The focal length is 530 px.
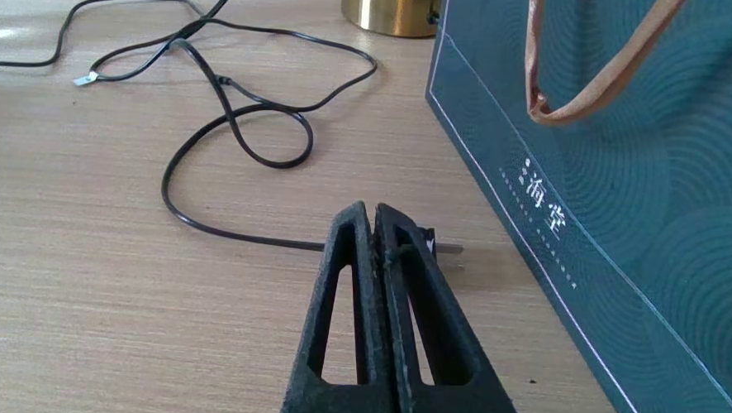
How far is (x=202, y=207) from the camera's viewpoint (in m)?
0.304

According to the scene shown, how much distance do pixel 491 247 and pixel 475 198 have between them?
0.039m

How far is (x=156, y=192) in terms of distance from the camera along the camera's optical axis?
31.0 cm

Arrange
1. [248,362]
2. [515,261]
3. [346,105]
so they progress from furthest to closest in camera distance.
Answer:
1. [346,105]
2. [515,261]
3. [248,362]

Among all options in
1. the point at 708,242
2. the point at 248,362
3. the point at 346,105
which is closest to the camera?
the point at 708,242

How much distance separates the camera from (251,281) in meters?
0.267

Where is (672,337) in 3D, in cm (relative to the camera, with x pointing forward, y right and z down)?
(19.9, 11.0, 4.7)

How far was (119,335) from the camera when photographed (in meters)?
0.240

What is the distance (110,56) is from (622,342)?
0.413 metres

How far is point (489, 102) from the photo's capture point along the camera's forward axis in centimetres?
31.0

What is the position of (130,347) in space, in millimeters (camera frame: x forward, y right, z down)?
(236, -109, 65)

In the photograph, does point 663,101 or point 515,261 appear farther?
point 515,261

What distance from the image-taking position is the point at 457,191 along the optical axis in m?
0.328

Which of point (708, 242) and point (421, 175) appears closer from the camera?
point (708, 242)

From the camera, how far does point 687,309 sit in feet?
0.629

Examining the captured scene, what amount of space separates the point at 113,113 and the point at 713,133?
0.345 m

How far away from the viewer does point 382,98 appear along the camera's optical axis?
39.9 centimetres

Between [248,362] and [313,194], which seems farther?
[313,194]

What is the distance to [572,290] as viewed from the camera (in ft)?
0.829

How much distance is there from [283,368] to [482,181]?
0.166 meters

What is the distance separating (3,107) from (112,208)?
151 millimetres

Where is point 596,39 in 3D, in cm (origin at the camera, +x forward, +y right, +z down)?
(22.3, 9.1, -6.6)

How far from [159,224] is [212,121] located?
0.101 m
